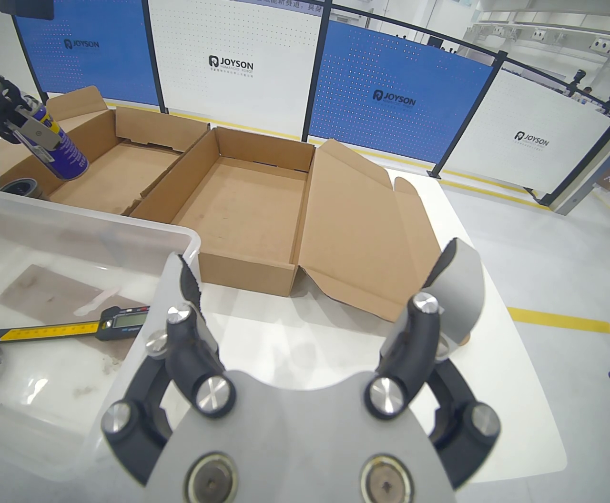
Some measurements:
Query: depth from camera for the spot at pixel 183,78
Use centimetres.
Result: approx. 211.2 cm
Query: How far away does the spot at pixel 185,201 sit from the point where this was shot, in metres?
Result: approx. 0.388 m
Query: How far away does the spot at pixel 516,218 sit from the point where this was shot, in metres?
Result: approx. 2.048 m
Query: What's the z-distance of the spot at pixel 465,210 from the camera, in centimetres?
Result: approx. 199.4 cm
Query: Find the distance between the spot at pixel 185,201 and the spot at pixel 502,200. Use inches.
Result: approx. 114.9 in
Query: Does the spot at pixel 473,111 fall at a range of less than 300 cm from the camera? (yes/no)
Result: yes
